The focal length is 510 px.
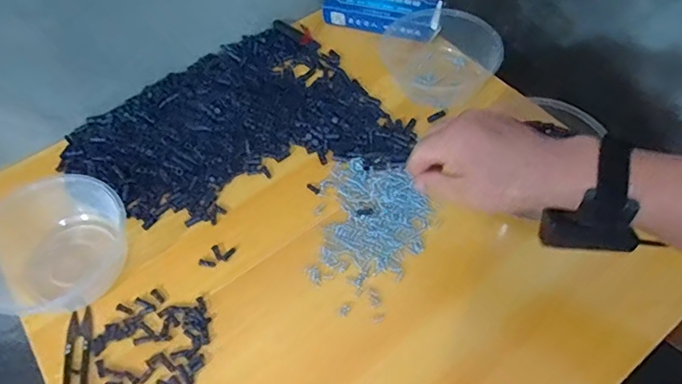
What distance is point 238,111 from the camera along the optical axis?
0.591 metres

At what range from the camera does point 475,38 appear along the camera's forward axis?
63.7 centimetres

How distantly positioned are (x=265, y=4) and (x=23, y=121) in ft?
1.083

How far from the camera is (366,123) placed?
600 millimetres

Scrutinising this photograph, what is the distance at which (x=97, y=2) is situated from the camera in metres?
0.547

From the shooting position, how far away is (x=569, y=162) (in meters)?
0.352

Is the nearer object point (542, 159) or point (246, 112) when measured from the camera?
point (542, 159)

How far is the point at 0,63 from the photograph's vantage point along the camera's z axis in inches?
21.03

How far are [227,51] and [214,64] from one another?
0.103 ft

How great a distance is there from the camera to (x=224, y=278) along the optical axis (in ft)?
1.679

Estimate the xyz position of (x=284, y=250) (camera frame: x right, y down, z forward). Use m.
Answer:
(-0.059, 0.060, 0.524)

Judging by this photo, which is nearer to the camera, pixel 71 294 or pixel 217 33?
pixel 71 294

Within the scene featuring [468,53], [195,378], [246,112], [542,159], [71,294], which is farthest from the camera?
[468,53]

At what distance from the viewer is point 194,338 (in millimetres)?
481

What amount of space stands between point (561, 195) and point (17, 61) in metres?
0.550

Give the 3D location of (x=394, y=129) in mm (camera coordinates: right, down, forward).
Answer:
(64, -74, 596)

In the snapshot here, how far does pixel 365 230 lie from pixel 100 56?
0.368 meters

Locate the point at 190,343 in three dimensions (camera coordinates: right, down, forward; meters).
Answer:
(-0.140, 0.142, 0.478)

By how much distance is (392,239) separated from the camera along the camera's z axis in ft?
1.703

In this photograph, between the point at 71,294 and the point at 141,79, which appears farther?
the point at 141,79

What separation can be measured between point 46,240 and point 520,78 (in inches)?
34.48

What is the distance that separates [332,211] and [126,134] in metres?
0.267

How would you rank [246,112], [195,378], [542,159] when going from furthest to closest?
[246,112], [195,378], [542,159]
